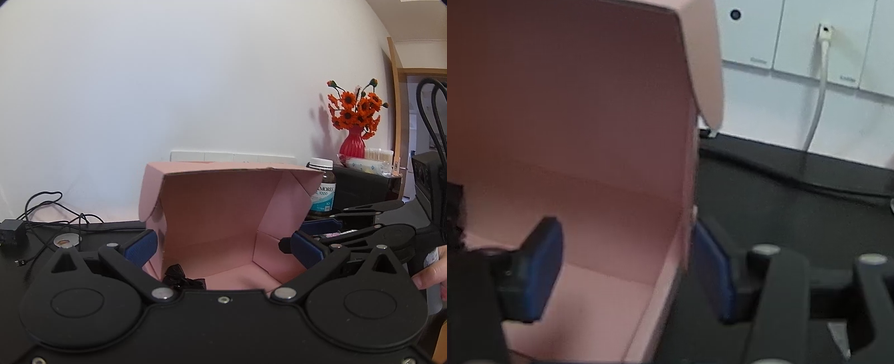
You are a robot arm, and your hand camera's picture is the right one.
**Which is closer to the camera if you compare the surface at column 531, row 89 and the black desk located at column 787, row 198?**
surface at column 531, row 89

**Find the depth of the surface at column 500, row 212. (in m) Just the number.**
0.263

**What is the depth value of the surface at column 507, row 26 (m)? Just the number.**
0.182

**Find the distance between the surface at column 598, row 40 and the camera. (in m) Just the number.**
0.178

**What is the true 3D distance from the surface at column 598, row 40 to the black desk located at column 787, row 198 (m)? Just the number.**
0.242

